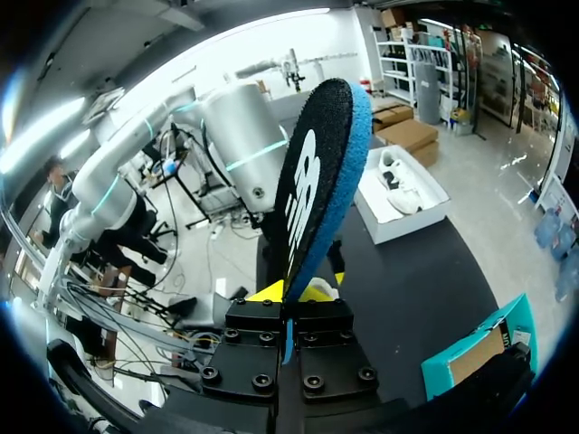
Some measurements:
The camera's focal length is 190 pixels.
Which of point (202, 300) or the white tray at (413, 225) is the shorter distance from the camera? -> the white tray at (413, 225)
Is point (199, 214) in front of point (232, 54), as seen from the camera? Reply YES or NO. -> YES
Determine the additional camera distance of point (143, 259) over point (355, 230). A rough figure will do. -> 134 cm
